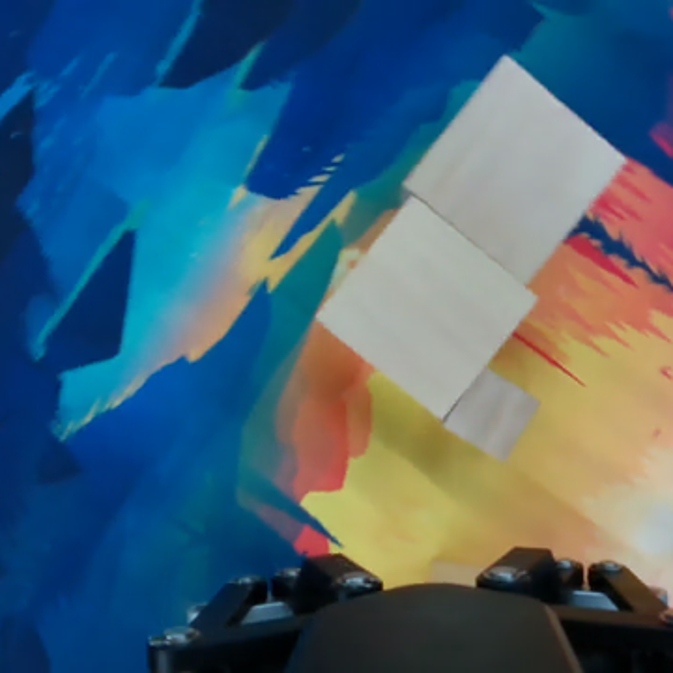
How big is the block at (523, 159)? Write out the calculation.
Real size ~ 5.9 cm
Edge pixels: (464, 233), (565, 108)
Apparent size = sqrt((565 - 464)**2 + (233 - 108)**2) = 161 px
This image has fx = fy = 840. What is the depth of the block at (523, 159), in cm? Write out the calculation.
Depth = focal length * real size / apparent size = 840 * 5.9 / 161 = 30.8 cm
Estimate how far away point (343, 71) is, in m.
0.36
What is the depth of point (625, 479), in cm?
38.0
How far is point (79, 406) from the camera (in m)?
0.36
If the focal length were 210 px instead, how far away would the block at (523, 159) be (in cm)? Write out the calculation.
Depth = focal length * real size / apparent size = 210 * 5.9 / 161 = 7.7 cm
